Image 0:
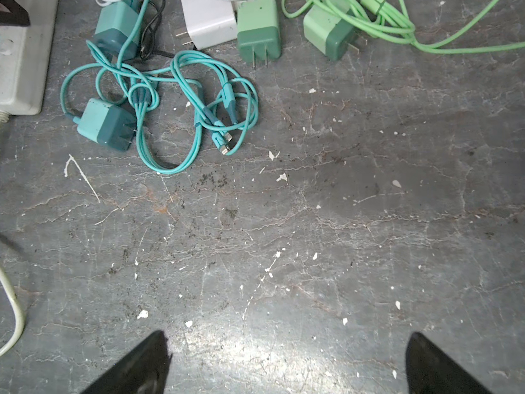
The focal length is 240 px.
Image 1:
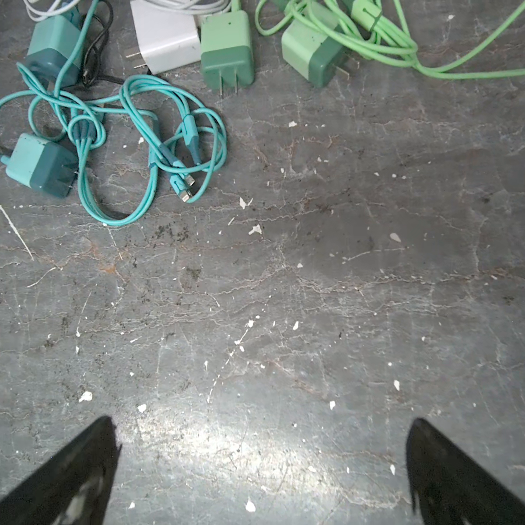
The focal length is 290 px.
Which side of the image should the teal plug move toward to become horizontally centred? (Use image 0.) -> right
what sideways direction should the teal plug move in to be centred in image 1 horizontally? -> right
